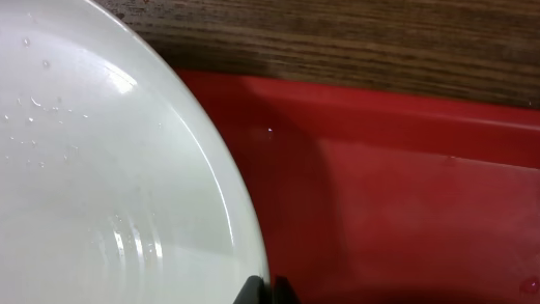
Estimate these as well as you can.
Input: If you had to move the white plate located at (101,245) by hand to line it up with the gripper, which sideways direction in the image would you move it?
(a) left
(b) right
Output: b
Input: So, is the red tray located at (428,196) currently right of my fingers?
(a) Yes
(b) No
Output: a
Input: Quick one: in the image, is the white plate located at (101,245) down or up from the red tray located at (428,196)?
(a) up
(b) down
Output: b
